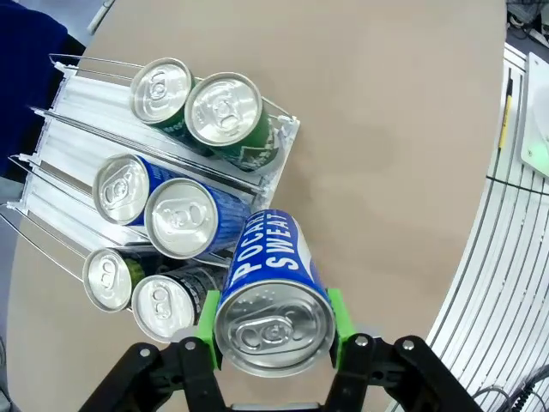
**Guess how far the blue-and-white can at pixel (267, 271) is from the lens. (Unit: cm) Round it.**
12 cm

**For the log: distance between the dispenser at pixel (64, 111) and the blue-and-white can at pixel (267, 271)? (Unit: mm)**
434 mm

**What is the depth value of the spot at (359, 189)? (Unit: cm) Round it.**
32 cm

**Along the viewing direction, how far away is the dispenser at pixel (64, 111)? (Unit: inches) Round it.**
15 in

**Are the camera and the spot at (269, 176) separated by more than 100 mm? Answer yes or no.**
Yes

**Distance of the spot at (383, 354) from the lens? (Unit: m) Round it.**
0.10 m

